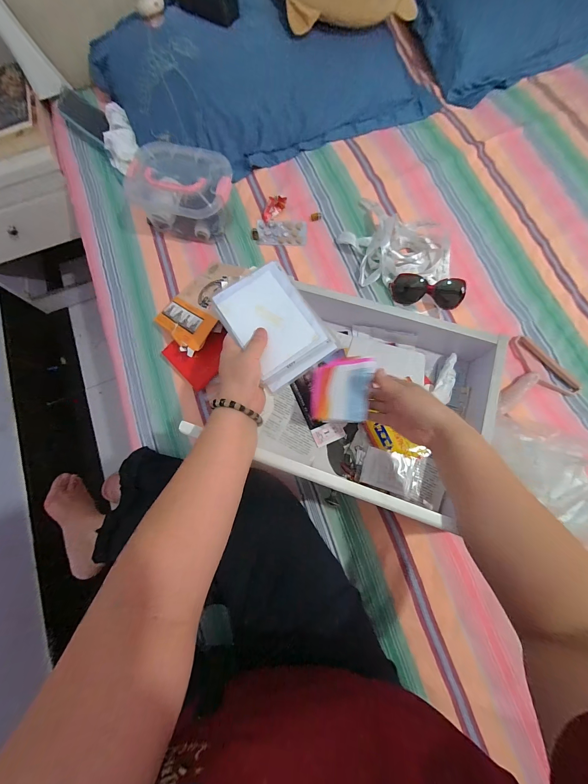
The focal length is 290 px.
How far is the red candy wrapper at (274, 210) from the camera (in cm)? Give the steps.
Opposite edges: (279, 195), (267, 222)
Real size ≈ 6.5 cm
Apparent size = √((279 − 267)² + (222 − 195)²) = 30 px
Distance from the camera = focal length × real size ÷ apparent size = 290 × 6.5 ÷ 30 = 62.8 cm
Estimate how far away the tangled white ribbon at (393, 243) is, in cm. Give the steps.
Opposite edges: (337, 243), (449, 243)
Real size ≈ 22.6 cm
Apparent size = 449 − 337 = 112 px
Distance from the camera = focal length × real size ÷ apparent size = 290 × 22.6 ÷ 112 = 58.5 cm
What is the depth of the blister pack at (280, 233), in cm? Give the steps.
Opposite edges: (253, 233), (306, 234)
Real size ≈ 11.8 cm
Apparent size = √((306 − 253)² + (234 − 233)²) = 53 px
Distance from the camera = focal length × real size ÷ apparent size = 290 × 11.8 ÷ 53 = 64.6 cm
